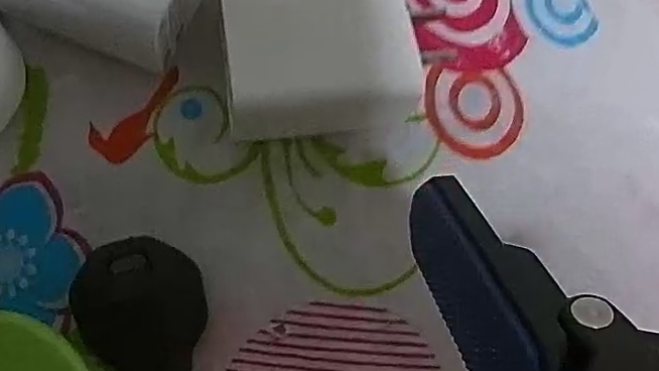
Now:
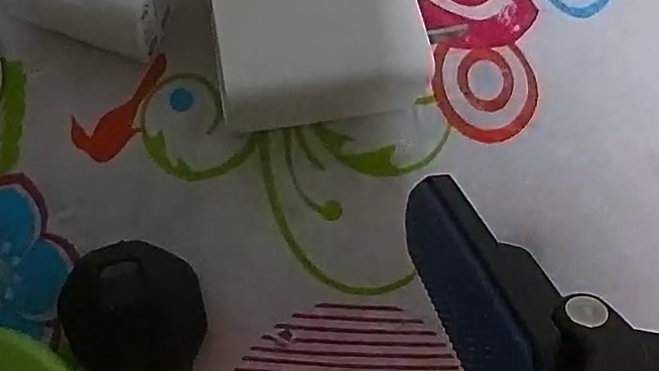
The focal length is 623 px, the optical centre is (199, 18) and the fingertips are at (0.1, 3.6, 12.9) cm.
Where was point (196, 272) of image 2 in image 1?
[200, 268]
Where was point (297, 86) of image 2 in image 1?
[298, 100]
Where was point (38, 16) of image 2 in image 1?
[62, 28]
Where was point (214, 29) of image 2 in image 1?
[224, 46]
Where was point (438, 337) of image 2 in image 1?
[422, 337]
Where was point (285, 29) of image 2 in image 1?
[290, 49]
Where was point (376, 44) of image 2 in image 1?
[372, 65]
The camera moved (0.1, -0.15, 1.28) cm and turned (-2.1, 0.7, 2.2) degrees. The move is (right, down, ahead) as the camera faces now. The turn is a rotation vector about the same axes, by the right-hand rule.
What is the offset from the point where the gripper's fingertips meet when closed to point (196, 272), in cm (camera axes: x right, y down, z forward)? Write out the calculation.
Same point in image 1: (200, 268)
Lens distortion: significant, but it mostly cancels in the depth
With the camera's turn undone = (200, 268) rotated by (2.1, -0.7, -2.2) degrees = (201, 242)
Parallax in y = 242 - 272 = -30 px
Pixels from centre = 242 - 18 = 224 px
Depth = (focal length * move down - pixels from centre * move ahead) / parallax = (623 * (-0.15) - 224 * 1.28) / (-30) = (-93.45 - 286.72) / (-30) = -380.17 / (-30) = 12.7 cm
Right of the camera: about -0.1 cm
Down from the camera: about 5.5 cm
Offset = (right, down, depth) - fingertips = (-0.1, 5.5, 12.7) - (0.1, 3.6, 12.9) = (-0.2, 1.9, -0.2) cm
Between the fingers? maybe
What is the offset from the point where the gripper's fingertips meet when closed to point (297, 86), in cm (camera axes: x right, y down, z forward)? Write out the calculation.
Same point in image 1: (298, 100)
Lens distortion: small
With the camera's turn undone = (298, 100) rotated by (2.1, -0.7, -2.2) degrees = (292, 73)
Parallax in y = 73 - 86 = -13 px
Pixels from centre = 73 - 18 = 55 px
Depth = (focal length * move down - pixels from centre * move ahead) / parallax = (623 * (-0.15) - 55 * 1.28) / (-13) = (-93.45 - 70.4) / (-13) = -163.85 / (-13) = 12.6 cm
Right of the camera = (x - centre x) * depth / focal length = (297 - 199) * 12.6 / 623 = 2.0 cm
Down from the camera = (y - centre y) * depth / focal length = (86 - 18) * 12.6 / 623 = 1.4 cm
Offset = (right, down, depth) - fingertips = (2.0, 1.4, 12.6) - (0.1, 3.6, 12.9) = (1.9, -2.2, -0.3) cm
Between the fingers? no
